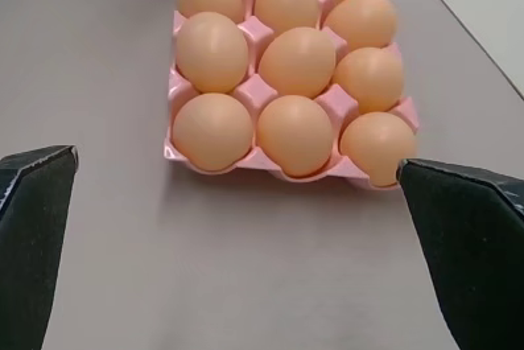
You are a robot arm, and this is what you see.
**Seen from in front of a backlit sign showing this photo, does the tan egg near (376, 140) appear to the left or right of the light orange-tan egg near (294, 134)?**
right

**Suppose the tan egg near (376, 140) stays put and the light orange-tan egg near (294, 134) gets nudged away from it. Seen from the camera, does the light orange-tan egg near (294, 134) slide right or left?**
left

